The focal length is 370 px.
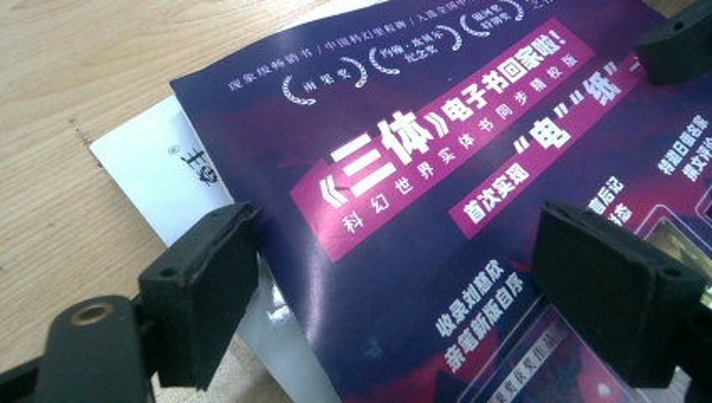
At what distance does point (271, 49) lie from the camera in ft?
0.39

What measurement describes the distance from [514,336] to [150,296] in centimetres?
7.6

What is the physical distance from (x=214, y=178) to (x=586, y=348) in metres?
0.11

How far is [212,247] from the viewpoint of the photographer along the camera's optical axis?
7.2 cm

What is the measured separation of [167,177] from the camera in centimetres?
11.6

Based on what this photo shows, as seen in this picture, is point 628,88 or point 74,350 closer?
point 74,350

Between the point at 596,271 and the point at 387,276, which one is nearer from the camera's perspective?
the point at 596,271

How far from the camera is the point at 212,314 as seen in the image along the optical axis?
69mm

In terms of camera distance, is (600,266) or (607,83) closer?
(600,266)

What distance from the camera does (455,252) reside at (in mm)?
90

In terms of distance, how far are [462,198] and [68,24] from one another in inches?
7.75

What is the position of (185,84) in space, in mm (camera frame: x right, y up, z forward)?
(-49, 34, 104)

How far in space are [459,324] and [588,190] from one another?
5.3 centimetres

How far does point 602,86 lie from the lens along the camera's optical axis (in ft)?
0.43

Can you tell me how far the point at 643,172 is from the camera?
0.372 ft

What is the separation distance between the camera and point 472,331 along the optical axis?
89 millimetres

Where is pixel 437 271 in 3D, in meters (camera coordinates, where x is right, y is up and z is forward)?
(0.019, -0.017, 0.087)

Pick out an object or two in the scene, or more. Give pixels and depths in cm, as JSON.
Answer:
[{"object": "magazine", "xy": [420, 168], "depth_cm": 10.0}, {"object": "white book", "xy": [158, 168], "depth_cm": 11.7}]
